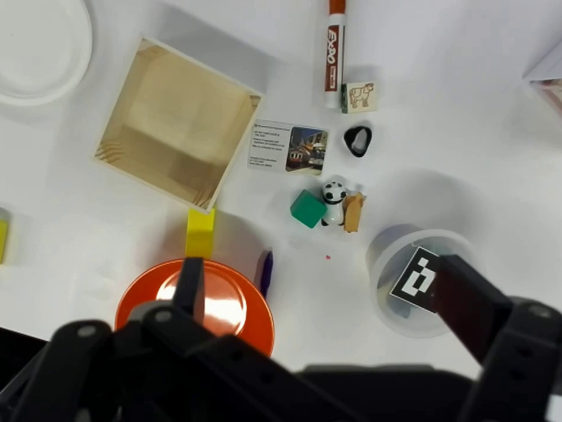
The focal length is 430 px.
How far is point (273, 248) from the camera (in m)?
0.523
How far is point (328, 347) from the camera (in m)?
0.558
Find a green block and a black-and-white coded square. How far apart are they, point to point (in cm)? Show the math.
Green block: at (309, 207), depth ≈ 47.7 cm
Black-and-white coded square: at (413, 289), depth ≈ 44.4 cm
Gap in the image plane ≈ 13.3 cm
Depth gap = 47.7 - 44.4 = 3.3 cm
Total distance = √(gap in the image plane² + depth gap²) = √(13.3² + 3.3²) = 13.7 cm
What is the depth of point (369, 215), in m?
0.507
